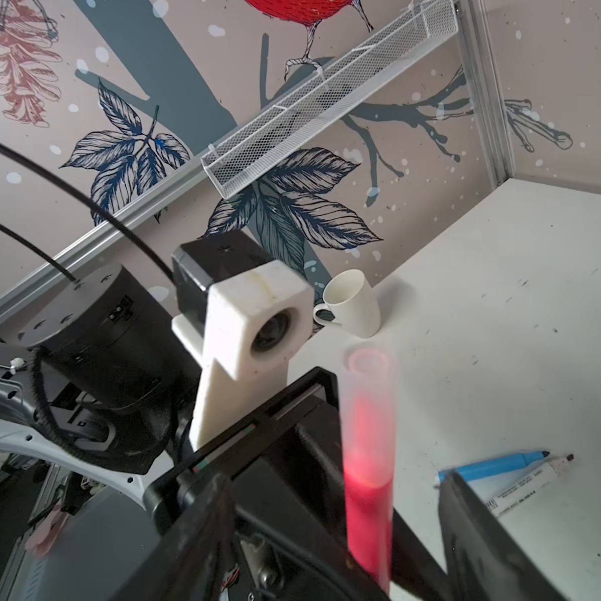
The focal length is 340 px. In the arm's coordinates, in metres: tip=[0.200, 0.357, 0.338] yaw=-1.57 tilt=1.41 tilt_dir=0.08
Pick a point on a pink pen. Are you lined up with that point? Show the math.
Pink pen: at (365, 374)
Spot straight below the gripper: (361, 517)
Offset right in the picture ~ 0.021 m
Offset up in the picture ~ 0.008 m
Picture right, in the arm's axes = (cos(yaw), sin(yaw)) = (cos(-1.57), sin(-1.57)) = (0.001, -1.000)
Picture up, in the arm's axes = (-sin(yaw), cos(yaw)) = (1.000, 0.001)
Move = offset right * picture right + offset up * picture up = 0.021 * (0.001, -1.000) + 0.008 * (1.000, 0.001) = (0.008, -0.021) m
Target = tip + move = (0.200, 0.357) + (0.008, -0.021) = (0.208, 0.336) m
Length of the move = sqrt(0.008**2 + (-0.021)**2) = 0.022 m
Lined up (within 0.02 m)? 0.022 >= 0.02, so no
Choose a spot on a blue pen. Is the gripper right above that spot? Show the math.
Blue pen: at (506, 464)
Spot straight below the gripper: (361, 517)
Offset right in the picture ~ 0.055 m
Offset up in the picture ~ 0.149 m
Picture right, in the arm's axes = (cos(yaw), sin(yaw)) = (cos(-1.57), sin(-1.57)) = (0.001, -1.000)
Picture up, in the arm's axes = (-sin(yaw), cos(yaw)) = (1.000, 0.001)
Move = offset right * picture right + offset up * picture up = 0.055 * (0.001, -1.000) + 0.149 * (1.000, 0.001) = (0.149, -0.055) m
Target = tip + move = (0.200, 0.357) + (0.149, -0.055) = (0.349, 0.302) m
Length of the move = sqrt(0.149**2 + (-0.055)**2) = 0.159 m
Lined up (within 0.02 m)? 0.159 >= 0.02, so no
